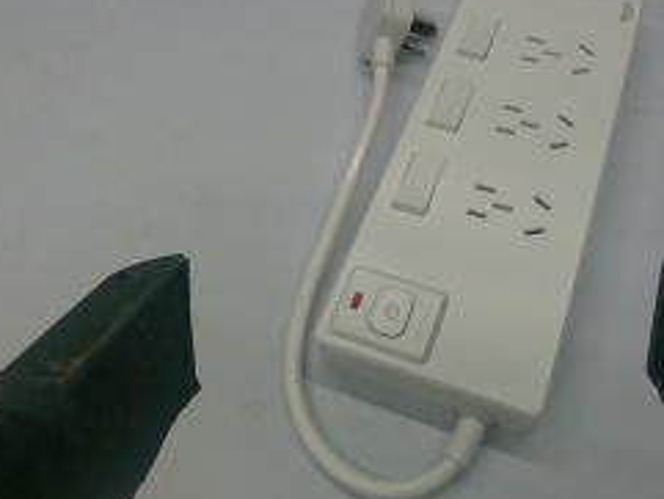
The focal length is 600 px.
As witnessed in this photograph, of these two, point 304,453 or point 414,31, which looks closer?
point 304,453

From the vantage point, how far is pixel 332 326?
22.0cm

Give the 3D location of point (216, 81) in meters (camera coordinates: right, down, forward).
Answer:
(-0.060, -0.089, 0.319)

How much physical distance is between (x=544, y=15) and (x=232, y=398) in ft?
0.742

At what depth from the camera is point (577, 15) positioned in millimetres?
280

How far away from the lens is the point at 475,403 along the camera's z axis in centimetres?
20.7

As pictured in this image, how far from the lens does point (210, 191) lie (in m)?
0.286

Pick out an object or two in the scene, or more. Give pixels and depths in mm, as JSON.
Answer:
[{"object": "plug", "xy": [389, 6], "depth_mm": 283}]

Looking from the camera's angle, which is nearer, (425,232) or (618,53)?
(425,232)

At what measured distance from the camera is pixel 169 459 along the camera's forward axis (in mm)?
230

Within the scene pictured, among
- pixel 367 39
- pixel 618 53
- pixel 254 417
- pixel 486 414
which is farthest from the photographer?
pixel 367 39

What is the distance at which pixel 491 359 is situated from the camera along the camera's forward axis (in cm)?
20.9

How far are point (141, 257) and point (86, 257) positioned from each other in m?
0.026

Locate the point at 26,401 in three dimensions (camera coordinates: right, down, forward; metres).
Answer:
(-0.033, 0.016, 0.066)

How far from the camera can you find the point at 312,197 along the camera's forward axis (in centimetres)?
27.9

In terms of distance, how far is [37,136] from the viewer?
31.4 centimetres

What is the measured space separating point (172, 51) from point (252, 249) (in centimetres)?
13.7

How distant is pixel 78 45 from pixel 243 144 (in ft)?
0.415
